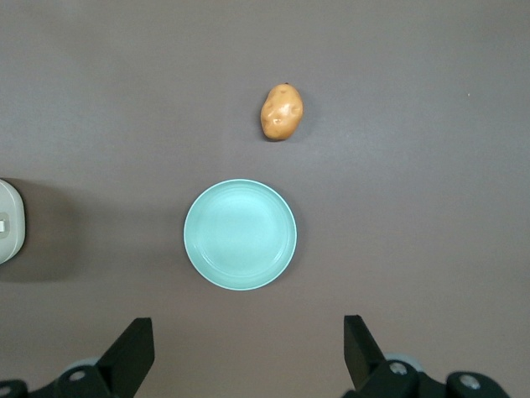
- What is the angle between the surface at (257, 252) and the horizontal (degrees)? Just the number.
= 1
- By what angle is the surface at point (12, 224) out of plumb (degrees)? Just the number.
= 1
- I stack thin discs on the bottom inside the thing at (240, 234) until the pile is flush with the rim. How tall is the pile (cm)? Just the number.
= 1.4
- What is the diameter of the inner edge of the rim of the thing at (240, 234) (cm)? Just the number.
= 18.5
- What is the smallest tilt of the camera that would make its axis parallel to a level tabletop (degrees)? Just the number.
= 85
